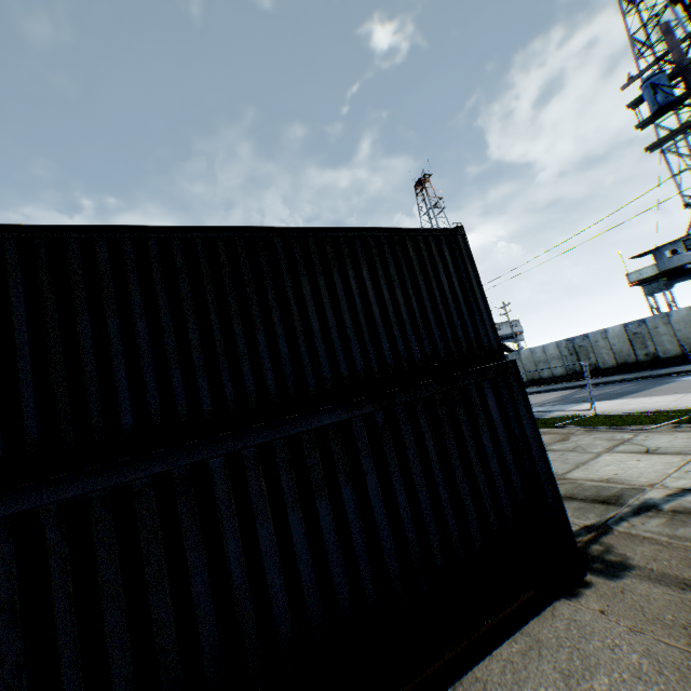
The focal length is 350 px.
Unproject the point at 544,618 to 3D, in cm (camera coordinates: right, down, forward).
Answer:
(235, 322, 408)

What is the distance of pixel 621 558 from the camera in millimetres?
4789

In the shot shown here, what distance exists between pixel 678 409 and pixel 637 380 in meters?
12.0

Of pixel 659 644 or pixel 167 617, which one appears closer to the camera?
pixel 167 617

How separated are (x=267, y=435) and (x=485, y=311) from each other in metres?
5.51

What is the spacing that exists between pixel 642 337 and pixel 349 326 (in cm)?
2663

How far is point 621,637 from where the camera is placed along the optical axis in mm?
3566

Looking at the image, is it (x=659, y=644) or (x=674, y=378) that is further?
(x=674, y=378)

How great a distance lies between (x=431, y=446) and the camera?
164 inches

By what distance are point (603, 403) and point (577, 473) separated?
9.86m

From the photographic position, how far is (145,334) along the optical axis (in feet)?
14.6

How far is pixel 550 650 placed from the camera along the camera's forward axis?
3625 mm

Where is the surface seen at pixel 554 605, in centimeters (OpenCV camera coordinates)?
(257, 319, 425)

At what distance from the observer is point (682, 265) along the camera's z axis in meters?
23.7

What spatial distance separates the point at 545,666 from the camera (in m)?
3.45

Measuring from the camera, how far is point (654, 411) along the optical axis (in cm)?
1207

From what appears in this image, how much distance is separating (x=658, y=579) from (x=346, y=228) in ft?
21.6

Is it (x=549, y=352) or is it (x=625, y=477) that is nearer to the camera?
(x=625, y=477)

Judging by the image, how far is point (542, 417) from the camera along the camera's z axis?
16.1m

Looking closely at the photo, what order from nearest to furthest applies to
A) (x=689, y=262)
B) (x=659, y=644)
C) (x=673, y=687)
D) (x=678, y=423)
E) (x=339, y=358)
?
(x=673, y=687)
(x=659, y=644)
(x=339, y=358)
(x=678, y=423)
(x=689, y=262)

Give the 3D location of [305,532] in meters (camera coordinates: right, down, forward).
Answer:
(-0.39, 1.81, 3.33)

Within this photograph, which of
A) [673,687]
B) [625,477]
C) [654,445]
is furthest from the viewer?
[654,445]

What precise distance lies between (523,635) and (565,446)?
829 centimetres
